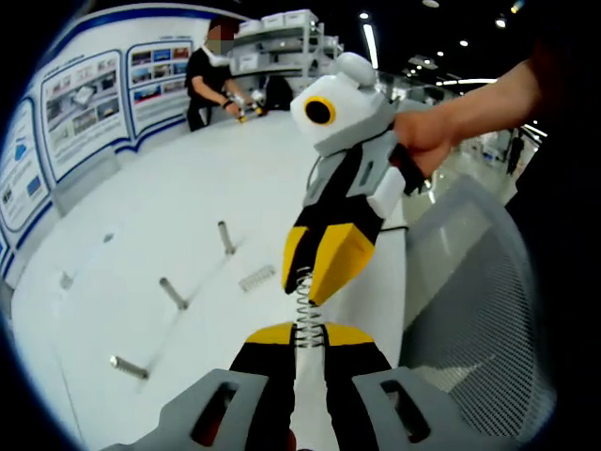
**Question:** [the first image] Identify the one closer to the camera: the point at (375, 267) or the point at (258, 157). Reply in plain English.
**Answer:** The point at (375, 267) is closer.

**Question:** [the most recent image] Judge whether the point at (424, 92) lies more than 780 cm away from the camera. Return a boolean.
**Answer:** false

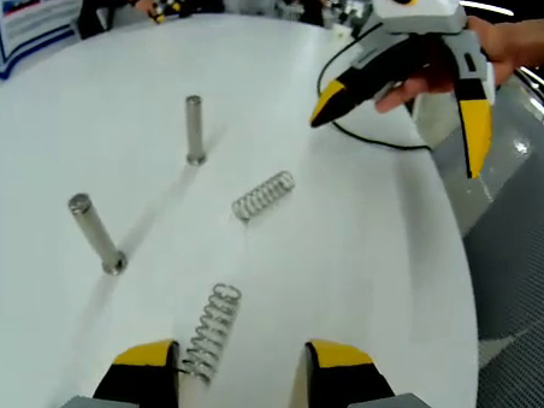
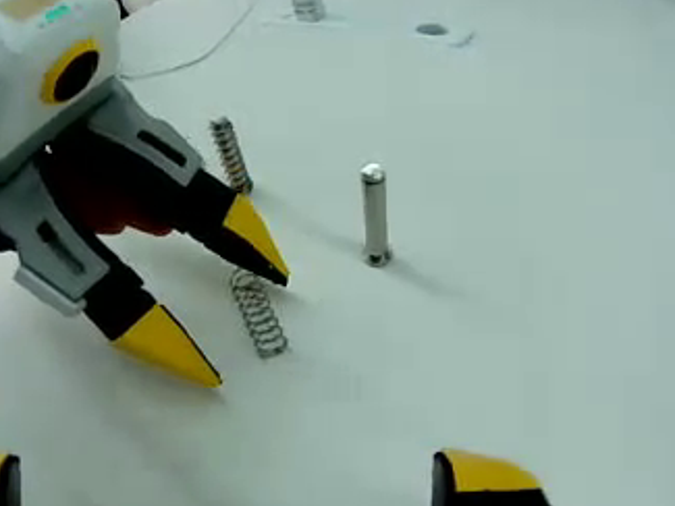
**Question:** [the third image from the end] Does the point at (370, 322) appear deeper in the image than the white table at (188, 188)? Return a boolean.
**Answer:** false

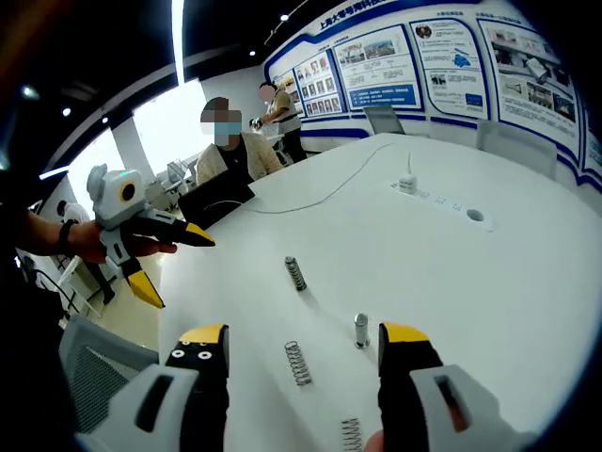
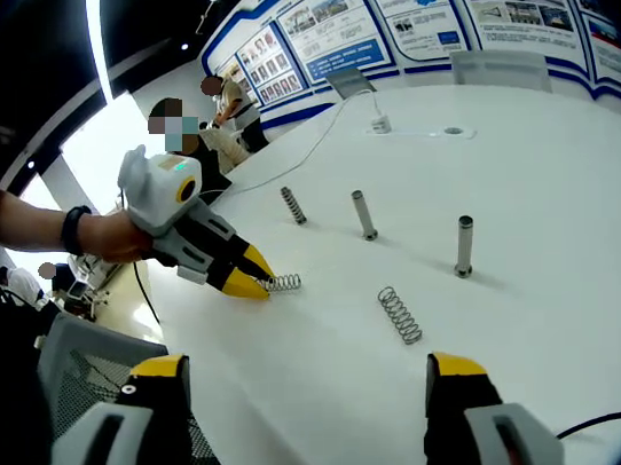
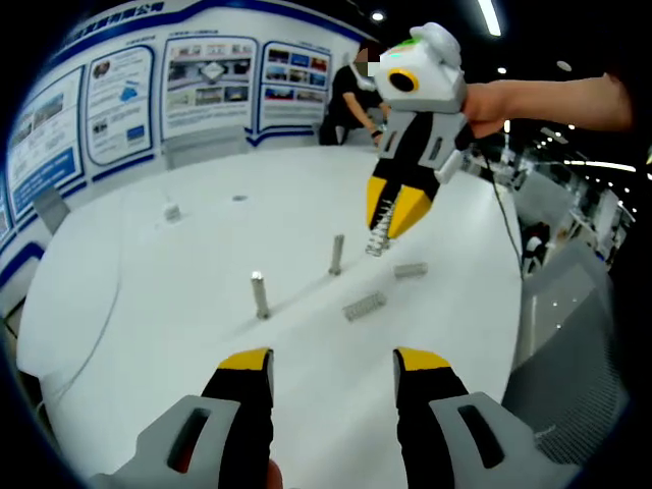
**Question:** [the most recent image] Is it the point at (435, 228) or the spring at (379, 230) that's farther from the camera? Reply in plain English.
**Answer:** The point at (435, 228) sits farther back.

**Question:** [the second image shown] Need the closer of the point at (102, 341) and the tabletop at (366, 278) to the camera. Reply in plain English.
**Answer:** The point at (102, 341) is nearer.

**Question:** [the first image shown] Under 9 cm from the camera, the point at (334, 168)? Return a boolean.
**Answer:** false

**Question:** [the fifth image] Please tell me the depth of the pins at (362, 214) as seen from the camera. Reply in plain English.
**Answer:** I'd say 25 cm.

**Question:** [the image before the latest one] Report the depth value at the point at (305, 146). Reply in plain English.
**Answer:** About 66 cm.

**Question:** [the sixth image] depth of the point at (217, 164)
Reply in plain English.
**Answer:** Close to 78 cm.

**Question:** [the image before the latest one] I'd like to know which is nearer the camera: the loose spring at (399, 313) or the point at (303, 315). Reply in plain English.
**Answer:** It looks like the loose spring at (399, 313) is nearer.

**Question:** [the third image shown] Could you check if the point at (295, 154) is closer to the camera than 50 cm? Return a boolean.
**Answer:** true

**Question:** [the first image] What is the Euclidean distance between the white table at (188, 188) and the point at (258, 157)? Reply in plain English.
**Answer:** Roughly 25 cm in a straight line.

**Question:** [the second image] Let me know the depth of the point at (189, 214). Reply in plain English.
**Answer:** It's about 17 cm away.

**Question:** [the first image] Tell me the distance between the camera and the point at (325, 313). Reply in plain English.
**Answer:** Roughly 23 cm.

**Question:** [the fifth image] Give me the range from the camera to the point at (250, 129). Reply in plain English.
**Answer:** It's roughly 240 cm from the lens.

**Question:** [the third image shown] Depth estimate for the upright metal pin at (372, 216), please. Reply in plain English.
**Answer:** It's 22 cm away.

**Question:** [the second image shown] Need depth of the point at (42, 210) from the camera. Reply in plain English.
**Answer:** Close to 15 cm.

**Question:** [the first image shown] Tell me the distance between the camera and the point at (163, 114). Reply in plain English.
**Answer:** Close to 158 cm.

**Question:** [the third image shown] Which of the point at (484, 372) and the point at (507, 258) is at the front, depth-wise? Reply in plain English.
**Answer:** The point at (484, 372) is nearer the lens.

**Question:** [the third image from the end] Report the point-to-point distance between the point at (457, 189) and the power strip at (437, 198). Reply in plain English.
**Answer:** Close to 8 cm.

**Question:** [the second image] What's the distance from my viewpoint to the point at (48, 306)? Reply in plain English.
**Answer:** Maybe 10 cm.

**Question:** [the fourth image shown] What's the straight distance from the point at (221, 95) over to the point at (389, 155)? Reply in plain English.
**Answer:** Around 459 cm.

